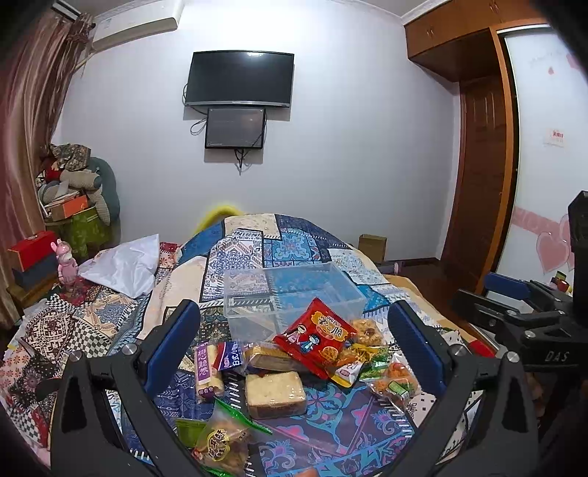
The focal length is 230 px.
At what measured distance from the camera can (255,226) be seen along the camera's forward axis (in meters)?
0.798

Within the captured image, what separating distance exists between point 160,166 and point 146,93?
60.0 cm

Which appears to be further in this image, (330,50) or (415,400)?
(330,50)

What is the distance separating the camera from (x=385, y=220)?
1.847 meters

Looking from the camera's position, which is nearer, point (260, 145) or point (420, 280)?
point (260, 145)

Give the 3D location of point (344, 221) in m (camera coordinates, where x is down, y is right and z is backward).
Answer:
(-0.128, 0.401, -1.773)

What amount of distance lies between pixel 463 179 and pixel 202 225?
2.356 meters

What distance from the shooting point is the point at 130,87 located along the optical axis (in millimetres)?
1074

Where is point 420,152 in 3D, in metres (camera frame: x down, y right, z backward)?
(-0.763, 1.129, -1.699)

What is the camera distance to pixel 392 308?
104mm

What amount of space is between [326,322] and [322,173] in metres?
1.421

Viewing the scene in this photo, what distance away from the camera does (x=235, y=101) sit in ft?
4.105

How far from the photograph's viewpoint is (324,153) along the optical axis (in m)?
1.558

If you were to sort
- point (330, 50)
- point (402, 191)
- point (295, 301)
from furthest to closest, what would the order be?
point (402, 191) > point (330, 50) > point (295, 301)

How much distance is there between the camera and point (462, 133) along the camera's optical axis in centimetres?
159.8

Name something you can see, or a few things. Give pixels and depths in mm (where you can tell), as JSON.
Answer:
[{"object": "bedspread", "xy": [294, 242], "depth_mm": 779}, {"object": "pink rabbit toy", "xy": [66, 262]}, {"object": "clear plastic box", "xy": [290, 294]}, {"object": "red snack packet", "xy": [316, 336], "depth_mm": 301}, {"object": "white pillow", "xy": [125, 266], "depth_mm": 775}, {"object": "wrapped cake slice", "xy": [275, 393], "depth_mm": 232}]

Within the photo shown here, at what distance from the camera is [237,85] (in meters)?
1.215

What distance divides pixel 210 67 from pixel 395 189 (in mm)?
1727
